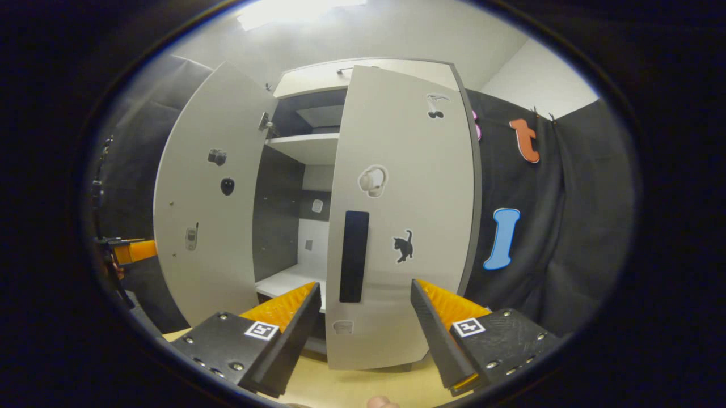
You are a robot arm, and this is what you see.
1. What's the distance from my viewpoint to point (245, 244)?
Roughly 34.6 cm.
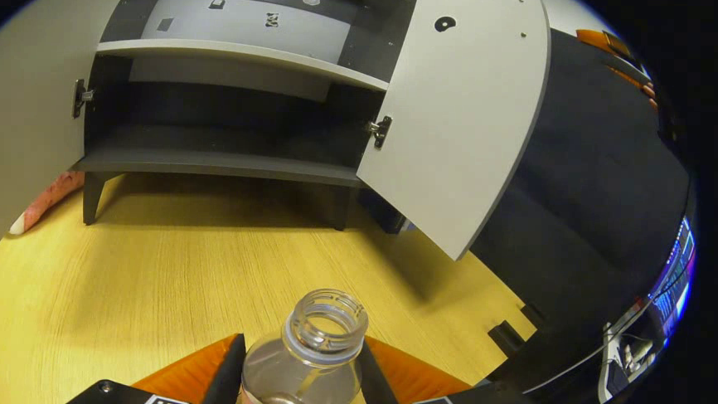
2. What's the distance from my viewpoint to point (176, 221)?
Roughly 33.8 cm.
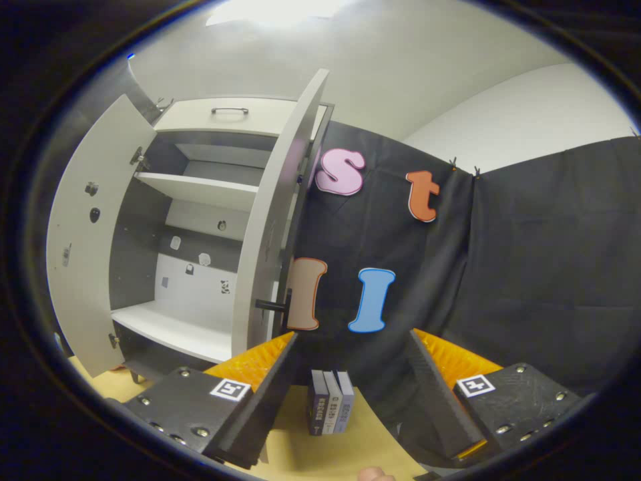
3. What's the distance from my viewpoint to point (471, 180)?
Roughly 84.2 cm.
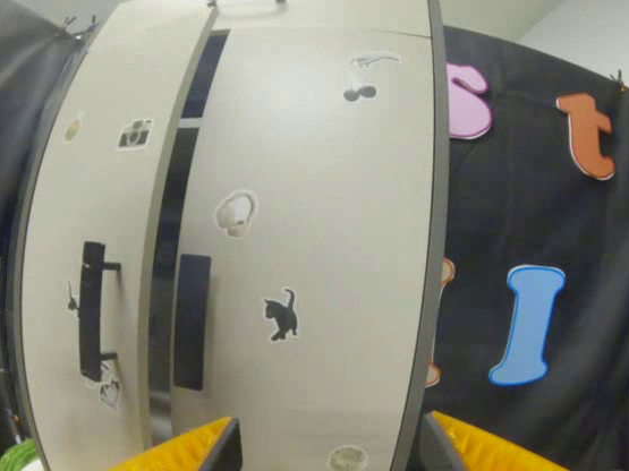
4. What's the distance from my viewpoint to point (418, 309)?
Roughly 34.2 cm.
